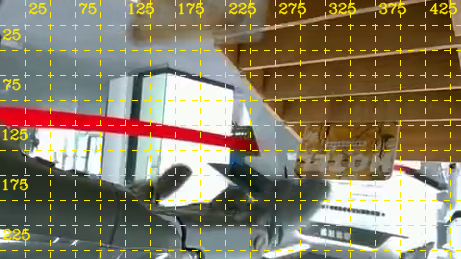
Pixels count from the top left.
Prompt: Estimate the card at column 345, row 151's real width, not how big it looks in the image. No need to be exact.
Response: 0.03 m

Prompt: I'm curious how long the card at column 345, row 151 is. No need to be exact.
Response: 0.05 m

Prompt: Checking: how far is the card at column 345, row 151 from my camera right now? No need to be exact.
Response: 0.19 m

